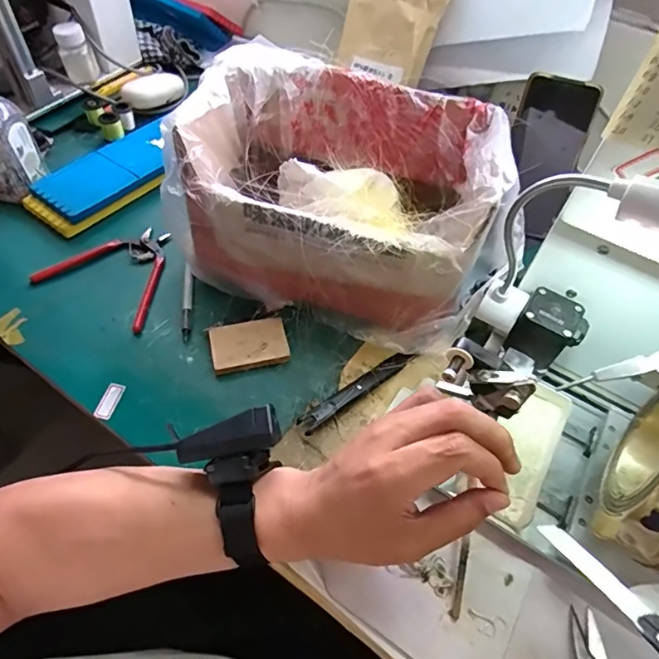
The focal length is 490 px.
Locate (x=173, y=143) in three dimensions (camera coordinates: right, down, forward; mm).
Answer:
(-129, -155, 403)

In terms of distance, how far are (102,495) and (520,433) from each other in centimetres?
33.8

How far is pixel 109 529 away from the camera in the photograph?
0.34m

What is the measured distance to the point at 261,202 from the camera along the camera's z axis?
1.390 ft

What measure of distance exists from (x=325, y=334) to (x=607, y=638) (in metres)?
0.33

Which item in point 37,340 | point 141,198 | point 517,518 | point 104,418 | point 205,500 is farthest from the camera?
point 141,198

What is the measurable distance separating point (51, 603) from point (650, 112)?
49.9 centimetres

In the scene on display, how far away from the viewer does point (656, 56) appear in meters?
0.25

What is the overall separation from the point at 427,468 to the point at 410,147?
341 millimetres

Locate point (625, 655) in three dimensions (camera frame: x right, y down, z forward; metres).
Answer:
(0.207, 0.228, 0.340)

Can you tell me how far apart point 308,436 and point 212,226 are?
209mm

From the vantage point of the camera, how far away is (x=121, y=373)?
17.68 inches

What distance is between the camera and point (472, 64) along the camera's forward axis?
597mm

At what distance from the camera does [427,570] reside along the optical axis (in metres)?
0.37

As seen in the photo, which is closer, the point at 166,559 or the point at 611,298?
the point at 166,559

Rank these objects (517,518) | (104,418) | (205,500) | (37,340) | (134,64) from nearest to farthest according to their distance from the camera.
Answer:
1. (205,500)
2. (517,518)
3. (104,418)
4. (37,340)
5. (134,64)

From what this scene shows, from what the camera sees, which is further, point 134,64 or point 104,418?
point 134,64

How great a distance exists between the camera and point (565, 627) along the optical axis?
0.35 m

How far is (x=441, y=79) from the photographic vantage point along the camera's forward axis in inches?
24.62

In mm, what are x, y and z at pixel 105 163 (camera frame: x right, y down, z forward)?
(-271, -201, 588)

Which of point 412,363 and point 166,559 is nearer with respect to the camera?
point 166,559

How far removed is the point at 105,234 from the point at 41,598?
0.37m

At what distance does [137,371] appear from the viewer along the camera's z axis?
1.482ft
